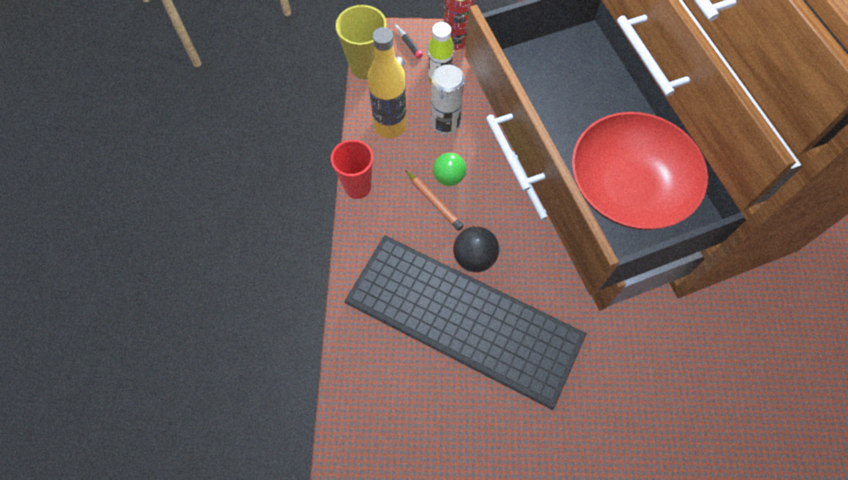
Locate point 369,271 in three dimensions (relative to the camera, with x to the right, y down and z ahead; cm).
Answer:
(-8.7, 5.0, 103.1)

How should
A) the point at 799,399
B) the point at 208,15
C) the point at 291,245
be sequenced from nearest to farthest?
the point at 799,399 < the point at 291,245 < the point at 208,15

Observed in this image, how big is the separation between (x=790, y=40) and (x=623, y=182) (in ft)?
1.123

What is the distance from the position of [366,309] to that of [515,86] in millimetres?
404

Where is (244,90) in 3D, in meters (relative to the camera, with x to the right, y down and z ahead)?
(-0.624, -0.519, 2.241)

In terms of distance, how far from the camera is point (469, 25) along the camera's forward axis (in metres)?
0.971

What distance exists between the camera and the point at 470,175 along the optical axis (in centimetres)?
112.2

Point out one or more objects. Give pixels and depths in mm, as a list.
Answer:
- bowl (639, 170): 952 mm
- marker (435, 201): 1086 mm

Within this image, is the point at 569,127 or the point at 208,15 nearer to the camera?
the point at 569,127

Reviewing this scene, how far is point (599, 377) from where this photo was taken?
98.0cm

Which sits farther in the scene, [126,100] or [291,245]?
[126,100]

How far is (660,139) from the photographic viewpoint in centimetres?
94.8

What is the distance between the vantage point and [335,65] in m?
2.286

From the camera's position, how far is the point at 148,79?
7.415 ft

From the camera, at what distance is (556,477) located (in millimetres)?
922

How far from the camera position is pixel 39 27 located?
2.354 m

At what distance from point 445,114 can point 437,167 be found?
9.5cm

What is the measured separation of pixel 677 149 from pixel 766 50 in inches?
11.27
